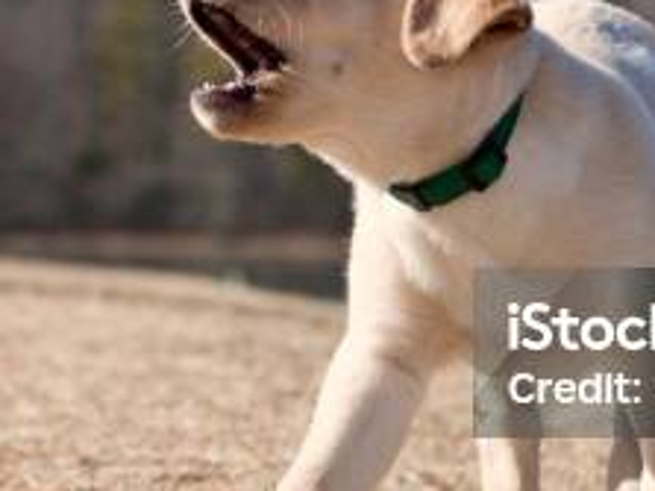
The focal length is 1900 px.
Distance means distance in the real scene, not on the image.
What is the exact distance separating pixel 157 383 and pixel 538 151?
424 centimetres

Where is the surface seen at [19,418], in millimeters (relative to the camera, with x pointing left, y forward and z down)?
(1134, 6995, 636)

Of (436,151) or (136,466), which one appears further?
(136,466)

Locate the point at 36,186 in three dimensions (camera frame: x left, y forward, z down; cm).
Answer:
(796, 5182, -161)

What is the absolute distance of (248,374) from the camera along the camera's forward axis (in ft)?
28.5

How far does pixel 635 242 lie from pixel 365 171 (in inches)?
24.3

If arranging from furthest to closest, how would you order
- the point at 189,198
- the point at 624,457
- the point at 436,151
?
the point at 189,198
the point at 624,457
the point at 436,151

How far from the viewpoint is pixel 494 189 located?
13.6 ft

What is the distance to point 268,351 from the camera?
9857 mm

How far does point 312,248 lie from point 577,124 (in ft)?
145

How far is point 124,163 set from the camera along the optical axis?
5119 cm

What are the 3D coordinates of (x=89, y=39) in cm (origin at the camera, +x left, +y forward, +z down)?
(715, 5671, -618)

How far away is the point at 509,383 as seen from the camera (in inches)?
182

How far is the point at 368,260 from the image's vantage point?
4.36 metres

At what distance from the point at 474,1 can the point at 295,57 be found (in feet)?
1.38

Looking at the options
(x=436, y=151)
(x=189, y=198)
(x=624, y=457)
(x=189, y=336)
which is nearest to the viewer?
(x=436, y=151)

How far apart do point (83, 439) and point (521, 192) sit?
282 centimetres

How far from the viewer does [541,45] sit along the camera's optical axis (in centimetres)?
436

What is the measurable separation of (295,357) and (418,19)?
5.79m

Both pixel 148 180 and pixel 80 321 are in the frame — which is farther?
pixel 148 180

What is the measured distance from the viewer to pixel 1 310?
38.6 ft

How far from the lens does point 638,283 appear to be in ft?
13.9
